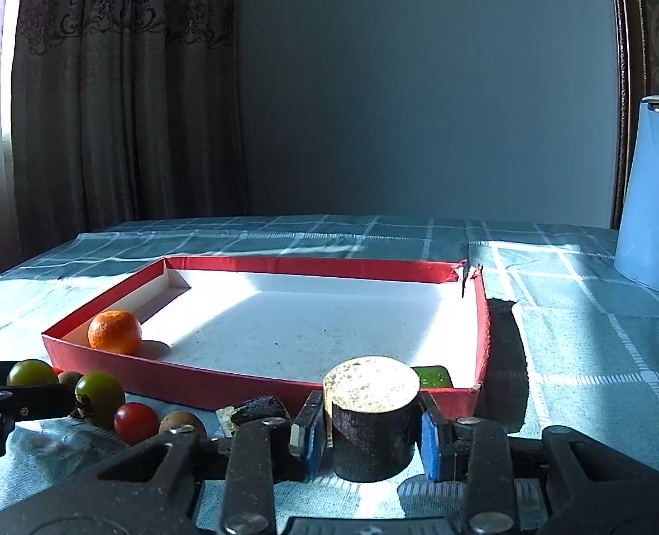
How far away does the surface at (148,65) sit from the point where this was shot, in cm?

approx. 104.2 cm

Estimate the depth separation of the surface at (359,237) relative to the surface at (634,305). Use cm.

approx. 23.6 cm

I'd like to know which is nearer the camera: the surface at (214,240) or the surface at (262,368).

the surface at (262,368)

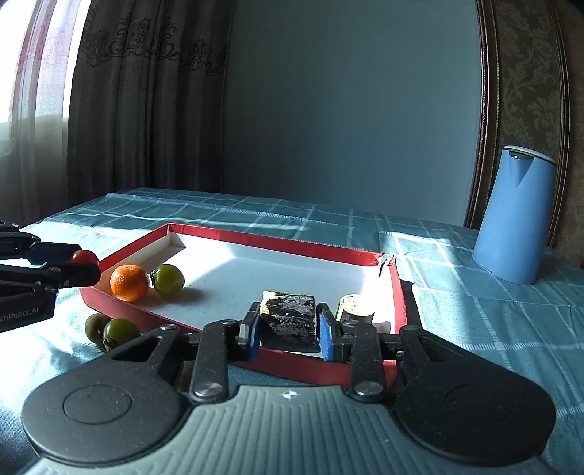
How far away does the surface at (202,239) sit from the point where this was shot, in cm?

approx. 38.3 cm

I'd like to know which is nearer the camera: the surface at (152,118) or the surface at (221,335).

the surface at (221,335)

